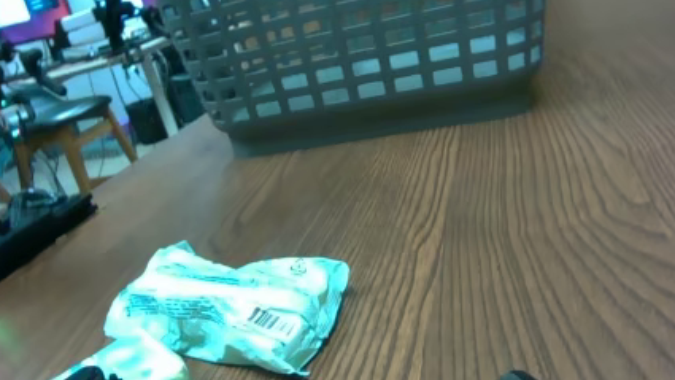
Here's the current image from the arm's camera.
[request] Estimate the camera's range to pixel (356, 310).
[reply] 0.281 meters
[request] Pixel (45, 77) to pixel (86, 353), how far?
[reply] 1.730 meters
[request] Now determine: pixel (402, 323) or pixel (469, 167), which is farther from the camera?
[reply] Pixel (469, 167)
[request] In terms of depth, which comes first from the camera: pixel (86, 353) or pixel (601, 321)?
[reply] Pixel (601, 321)
